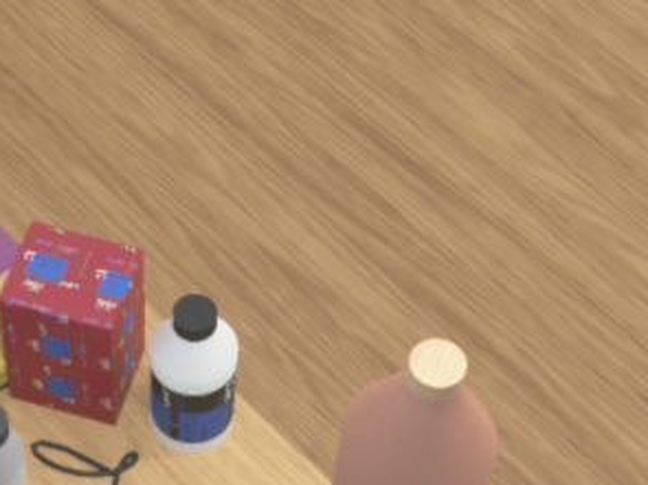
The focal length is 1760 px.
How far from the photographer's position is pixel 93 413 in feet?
4.068

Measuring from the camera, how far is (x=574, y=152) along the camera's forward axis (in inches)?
105.22

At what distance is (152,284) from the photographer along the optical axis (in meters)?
2.474

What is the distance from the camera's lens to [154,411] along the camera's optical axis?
4.003 ft

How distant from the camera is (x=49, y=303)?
1155 millimetres

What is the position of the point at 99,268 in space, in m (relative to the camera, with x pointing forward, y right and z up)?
(1.175, -0.150, -0.017)

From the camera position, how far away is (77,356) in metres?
1.184

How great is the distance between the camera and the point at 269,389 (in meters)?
2.385

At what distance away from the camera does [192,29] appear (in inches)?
108.89

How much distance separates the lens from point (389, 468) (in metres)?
0.960
